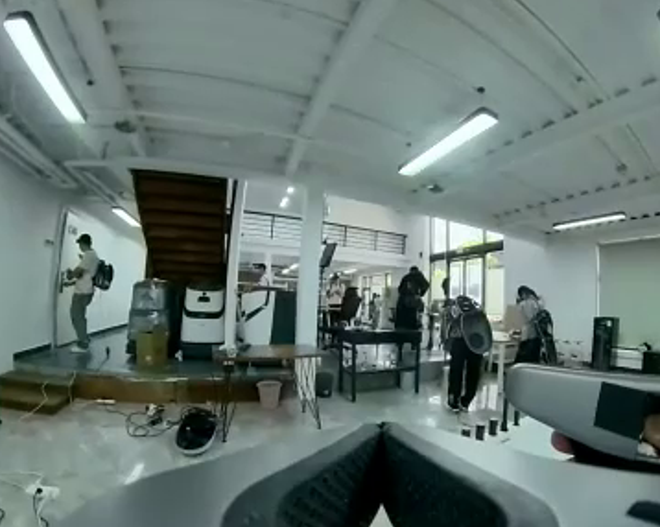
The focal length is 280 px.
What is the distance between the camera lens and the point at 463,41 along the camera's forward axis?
1426 millimetres

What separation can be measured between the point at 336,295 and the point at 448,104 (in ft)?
11.104

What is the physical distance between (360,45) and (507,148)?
1.838 m

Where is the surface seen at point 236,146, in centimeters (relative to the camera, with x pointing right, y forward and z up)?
(-96.5, 277.6, 119.2)

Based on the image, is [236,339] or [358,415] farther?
[236,339]

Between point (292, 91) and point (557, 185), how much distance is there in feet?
11.364

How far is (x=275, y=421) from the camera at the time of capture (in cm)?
266.0

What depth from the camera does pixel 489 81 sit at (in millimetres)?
1699

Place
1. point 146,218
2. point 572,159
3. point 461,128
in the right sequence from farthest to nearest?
point 146,218, point 572,159, point 461,128

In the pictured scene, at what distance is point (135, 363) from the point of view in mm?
3229

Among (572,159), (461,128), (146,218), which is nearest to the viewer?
(461,128)

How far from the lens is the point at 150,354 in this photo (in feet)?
10.373

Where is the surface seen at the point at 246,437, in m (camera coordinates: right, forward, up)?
(-0.818, 2.281, -1.567)

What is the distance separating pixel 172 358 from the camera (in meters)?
3.598

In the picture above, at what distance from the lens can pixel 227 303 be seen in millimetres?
3625

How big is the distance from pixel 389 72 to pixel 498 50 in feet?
2.523

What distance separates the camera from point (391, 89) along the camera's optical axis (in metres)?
1.964

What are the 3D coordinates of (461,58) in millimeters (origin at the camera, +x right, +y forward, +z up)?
(834, 1556, 1436)

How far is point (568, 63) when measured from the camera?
1.310 meters

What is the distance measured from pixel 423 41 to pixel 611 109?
5.150ft

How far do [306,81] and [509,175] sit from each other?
102.22 inches

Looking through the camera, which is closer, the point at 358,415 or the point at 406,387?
the point at 358,415
